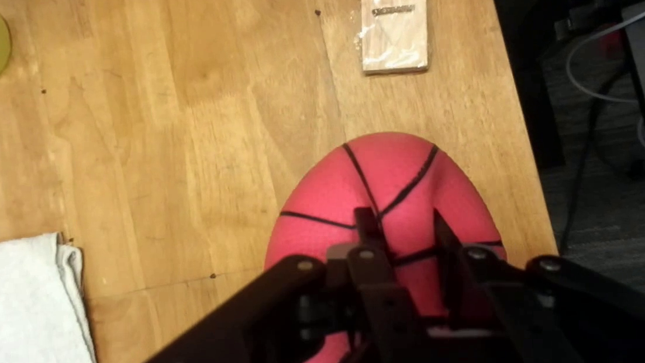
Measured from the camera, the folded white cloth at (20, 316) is 445mm away.
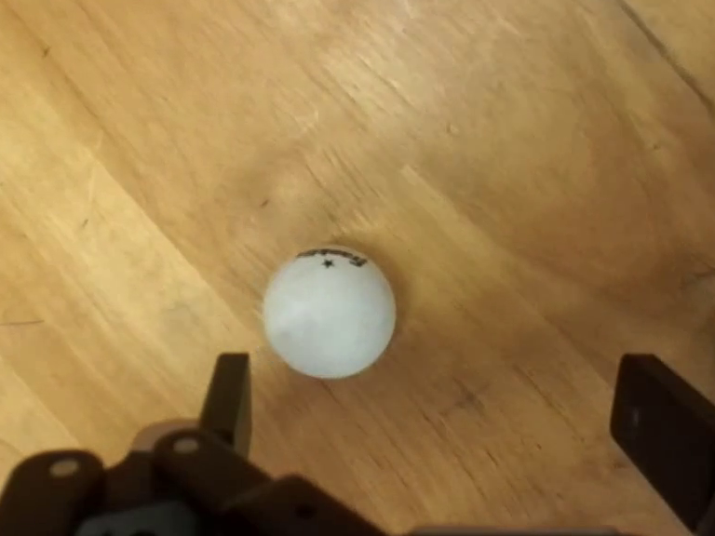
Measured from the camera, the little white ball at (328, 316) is 190mm away.
